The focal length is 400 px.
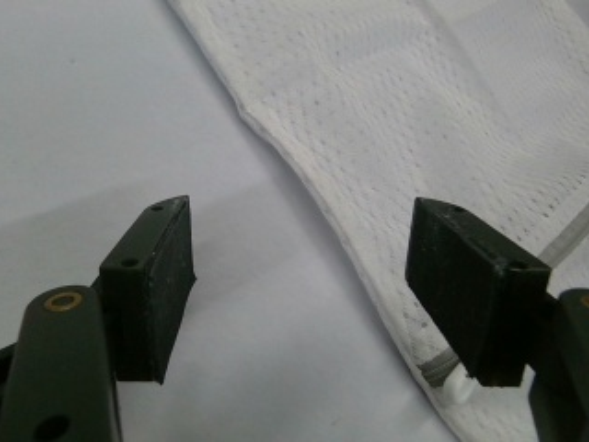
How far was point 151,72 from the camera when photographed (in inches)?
5.80

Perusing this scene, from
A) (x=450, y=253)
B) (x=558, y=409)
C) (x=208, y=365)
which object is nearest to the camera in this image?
(x=558, y=409)

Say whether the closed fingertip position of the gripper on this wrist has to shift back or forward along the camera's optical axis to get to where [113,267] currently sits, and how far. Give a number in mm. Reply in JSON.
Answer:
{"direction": "back", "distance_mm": 46}

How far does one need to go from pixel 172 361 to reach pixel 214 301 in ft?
0.075

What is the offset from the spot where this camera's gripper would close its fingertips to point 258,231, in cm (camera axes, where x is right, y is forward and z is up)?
(-1.4, 3.3, -0.2)

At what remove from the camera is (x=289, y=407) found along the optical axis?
0.424 ft

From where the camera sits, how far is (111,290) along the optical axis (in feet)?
0.220

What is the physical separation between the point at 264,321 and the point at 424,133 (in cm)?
12.4

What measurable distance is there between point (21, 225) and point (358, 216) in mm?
120

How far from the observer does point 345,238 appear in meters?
0.158

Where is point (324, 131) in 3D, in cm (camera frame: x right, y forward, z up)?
(1.3, 17.3, 3.8)

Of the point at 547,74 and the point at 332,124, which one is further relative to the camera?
the point at 547,74

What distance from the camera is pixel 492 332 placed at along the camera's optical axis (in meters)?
0.076

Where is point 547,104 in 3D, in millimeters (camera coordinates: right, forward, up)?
(156, 259, 72)

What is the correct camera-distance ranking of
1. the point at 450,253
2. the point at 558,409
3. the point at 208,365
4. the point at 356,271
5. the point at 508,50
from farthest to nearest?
1. the point at 508,50
2. the point at 356,271
3. the point at 208,365
4. the point at 450,253
5. the point at 558,409

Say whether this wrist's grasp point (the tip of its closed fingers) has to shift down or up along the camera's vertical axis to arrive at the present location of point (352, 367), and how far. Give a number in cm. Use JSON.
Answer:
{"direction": "down", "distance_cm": 5.0}

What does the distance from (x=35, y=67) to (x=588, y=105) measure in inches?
12.58

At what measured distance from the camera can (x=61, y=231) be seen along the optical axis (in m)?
0.117

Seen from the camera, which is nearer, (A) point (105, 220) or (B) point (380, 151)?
(A) point (105, 220)

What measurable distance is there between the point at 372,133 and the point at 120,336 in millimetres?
146

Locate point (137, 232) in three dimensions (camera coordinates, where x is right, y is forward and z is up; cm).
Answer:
(-3.2, 7.9, -0.2)

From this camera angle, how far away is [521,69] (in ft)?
0.855

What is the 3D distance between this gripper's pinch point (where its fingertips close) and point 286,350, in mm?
48

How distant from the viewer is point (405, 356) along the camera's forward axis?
0.152 m

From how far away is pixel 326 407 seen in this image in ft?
0.440

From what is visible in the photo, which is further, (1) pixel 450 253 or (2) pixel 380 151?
(2) pixel 380 151

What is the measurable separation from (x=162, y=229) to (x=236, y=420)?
2.84 inches
